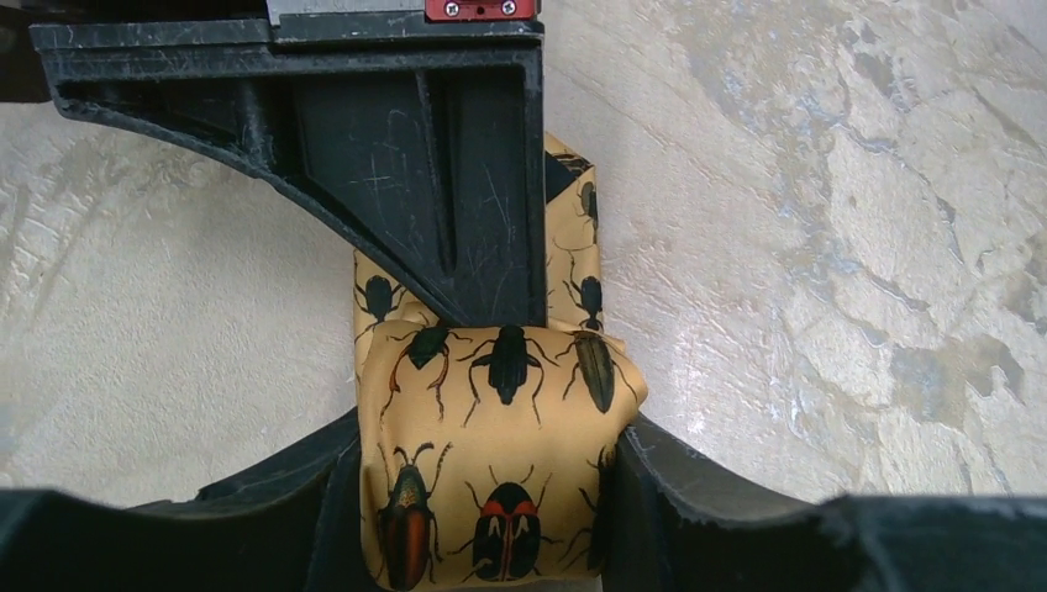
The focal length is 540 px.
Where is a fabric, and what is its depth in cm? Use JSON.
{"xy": [499, 406], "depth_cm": 9.9}
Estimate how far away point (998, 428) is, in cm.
16.9
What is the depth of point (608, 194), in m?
0.184
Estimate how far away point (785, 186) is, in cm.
19.2
